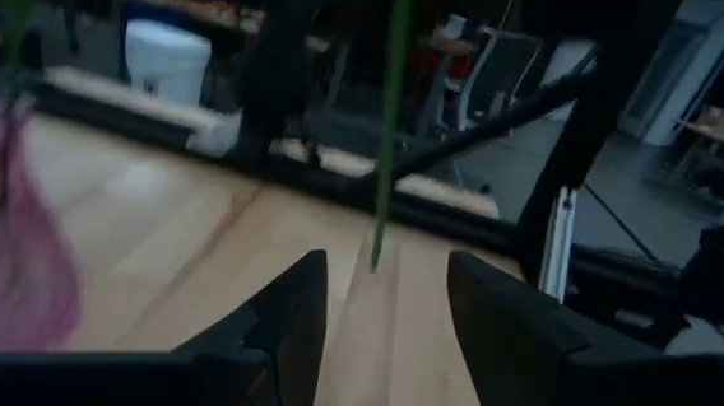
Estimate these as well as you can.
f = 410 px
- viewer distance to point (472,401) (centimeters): 30.4
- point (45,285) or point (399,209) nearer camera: point (45,285)
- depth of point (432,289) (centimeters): 41.8
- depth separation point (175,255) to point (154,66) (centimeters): 186.0
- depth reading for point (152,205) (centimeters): 41.7
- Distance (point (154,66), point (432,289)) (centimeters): 232.4
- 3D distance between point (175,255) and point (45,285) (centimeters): 12.2
